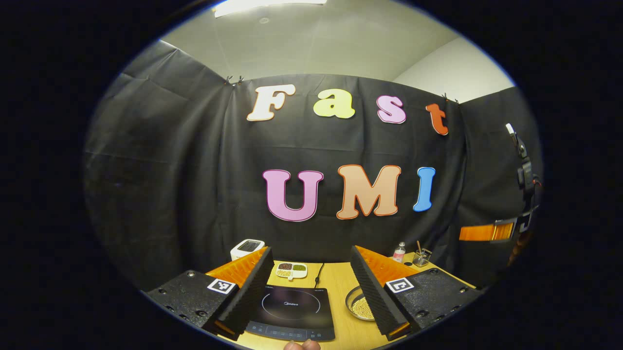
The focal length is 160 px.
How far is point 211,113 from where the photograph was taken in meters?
0.730

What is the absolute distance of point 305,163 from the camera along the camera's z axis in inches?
30.45

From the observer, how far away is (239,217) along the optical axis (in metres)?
0.791

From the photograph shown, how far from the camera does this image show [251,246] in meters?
0.659

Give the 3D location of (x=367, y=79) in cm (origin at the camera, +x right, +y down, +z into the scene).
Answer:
(36.2, -73.3, 77.7)

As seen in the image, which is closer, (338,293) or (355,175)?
(338,293)

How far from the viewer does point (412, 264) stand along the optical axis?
24.78 inches

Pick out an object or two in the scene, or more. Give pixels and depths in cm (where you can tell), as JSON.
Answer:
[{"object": "sectioned dish", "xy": [291, 270], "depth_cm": 66.0}, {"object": "induction cooktop", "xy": [292, 311]}, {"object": "pot", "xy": [361, 305]}]

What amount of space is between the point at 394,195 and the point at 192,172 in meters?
1.068

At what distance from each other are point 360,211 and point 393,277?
2.371 feet

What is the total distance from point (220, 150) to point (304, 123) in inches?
20.51

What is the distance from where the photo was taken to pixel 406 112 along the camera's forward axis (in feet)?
2.445

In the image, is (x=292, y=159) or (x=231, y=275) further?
(x=292, y=159)

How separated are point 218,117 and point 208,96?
186 mm

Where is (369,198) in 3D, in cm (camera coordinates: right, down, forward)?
(29.5, 11.7, 75.1)

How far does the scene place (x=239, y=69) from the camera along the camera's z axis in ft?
4.153

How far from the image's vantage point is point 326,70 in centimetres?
124.9

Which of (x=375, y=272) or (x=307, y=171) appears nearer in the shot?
(x=375, y=272)
